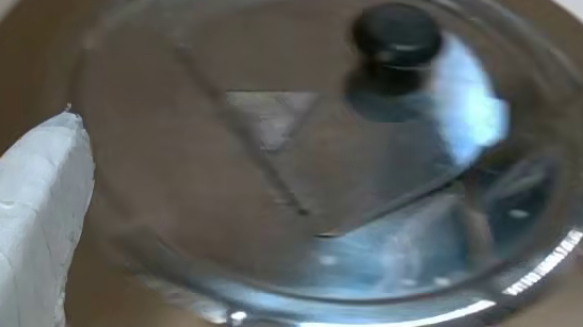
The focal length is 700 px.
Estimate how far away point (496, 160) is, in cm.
28.9
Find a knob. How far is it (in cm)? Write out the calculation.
Position in the image: (395, 30)
Endpoints: (386, 3), (413, 88)
Span in pixels = √((413 − 386)² + (88 − 3)²) = 89 px
True span ≈ 4.0 cm
Depth = focal length × true span ÷ span in pixels = 700 × 4.0 ÷ 89 = 31.5 cm
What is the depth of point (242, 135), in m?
0.283
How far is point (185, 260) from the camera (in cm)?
23.9
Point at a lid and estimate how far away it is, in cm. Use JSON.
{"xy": [334, 203], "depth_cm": 26.4}
